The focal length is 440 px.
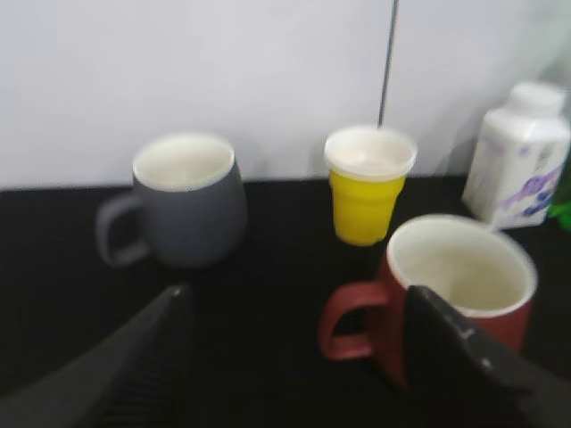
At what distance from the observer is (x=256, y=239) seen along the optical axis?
0.382 metres

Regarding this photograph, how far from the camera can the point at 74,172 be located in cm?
45.4

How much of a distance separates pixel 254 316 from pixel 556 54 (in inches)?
14.14

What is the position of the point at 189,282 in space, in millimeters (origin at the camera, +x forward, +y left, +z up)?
(340, 74, -64)

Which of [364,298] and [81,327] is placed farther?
[81,327]

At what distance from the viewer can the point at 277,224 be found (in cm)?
40.0

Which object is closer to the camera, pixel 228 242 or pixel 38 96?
pixel 228 242

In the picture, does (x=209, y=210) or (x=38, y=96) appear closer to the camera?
(x=209, y=210)

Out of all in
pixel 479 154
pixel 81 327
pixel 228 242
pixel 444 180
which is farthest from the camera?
pixel 444 180

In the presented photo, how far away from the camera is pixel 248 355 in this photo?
0.946 feet

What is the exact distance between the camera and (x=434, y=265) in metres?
0.276

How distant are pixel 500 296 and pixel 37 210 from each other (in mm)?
394

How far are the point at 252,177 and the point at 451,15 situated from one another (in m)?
0.240

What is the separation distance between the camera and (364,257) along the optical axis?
0.365 meters

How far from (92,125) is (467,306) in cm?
36.4

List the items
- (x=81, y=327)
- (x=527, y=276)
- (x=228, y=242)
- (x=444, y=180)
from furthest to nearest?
1. (x=444, y=180)
2. (x=228, y=242)
3. (x=81, y=327)
4. (x=527, y=276)

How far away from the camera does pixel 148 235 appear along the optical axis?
340 millimetres

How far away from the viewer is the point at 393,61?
40.3cm

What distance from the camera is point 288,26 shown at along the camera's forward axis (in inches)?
15.02

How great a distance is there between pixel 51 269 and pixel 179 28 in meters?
0.225

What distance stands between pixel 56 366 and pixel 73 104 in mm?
242

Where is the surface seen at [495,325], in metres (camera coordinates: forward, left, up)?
(0.223, -0.106, -0.064)

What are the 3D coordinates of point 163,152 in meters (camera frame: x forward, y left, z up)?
(0.368, 0.102, 0.040)
